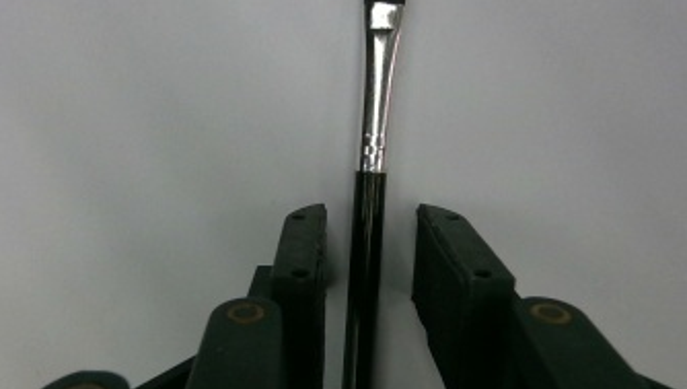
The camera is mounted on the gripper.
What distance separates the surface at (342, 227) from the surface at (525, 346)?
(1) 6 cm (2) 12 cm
1
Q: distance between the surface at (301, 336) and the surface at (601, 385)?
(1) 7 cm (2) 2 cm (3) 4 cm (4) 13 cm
3
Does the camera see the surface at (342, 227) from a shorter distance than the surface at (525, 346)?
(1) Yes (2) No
2
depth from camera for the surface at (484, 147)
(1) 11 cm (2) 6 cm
1
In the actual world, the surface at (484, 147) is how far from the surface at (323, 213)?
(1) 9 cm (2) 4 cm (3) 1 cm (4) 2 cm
2
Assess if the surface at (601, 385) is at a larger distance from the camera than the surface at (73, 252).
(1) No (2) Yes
1
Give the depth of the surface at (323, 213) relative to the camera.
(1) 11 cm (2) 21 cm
1
